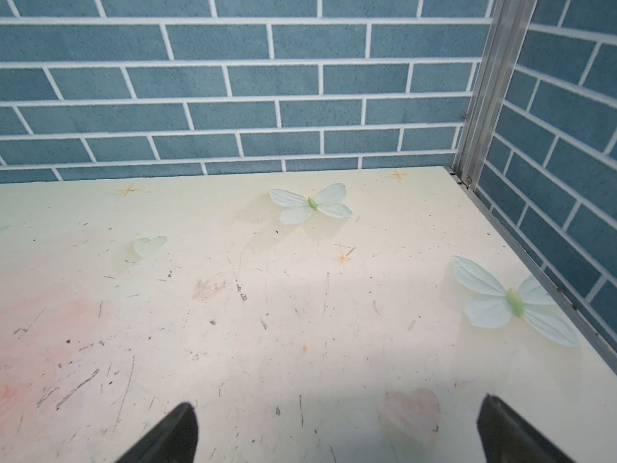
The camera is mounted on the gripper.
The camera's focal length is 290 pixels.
How far back from the lens is the blue brick back wall near 227,81? Round it.

Around 41 cm.

What distance is point 82,244 from the camera at? Round it.

Point 82,244 sits about 33 cm away.

What distance separates point 36,383 from the camera? Round it.

Depth: 21 cm.

How far does the camera sit from point 381,461? Round it.

16 cm.

how far away is the blue brick back wall near 227,81 from point 82,244
Round it.

Straight line: 25 cm.

need distance point 224,67 to point 36,383
Round it.

It comes to 36 cm.

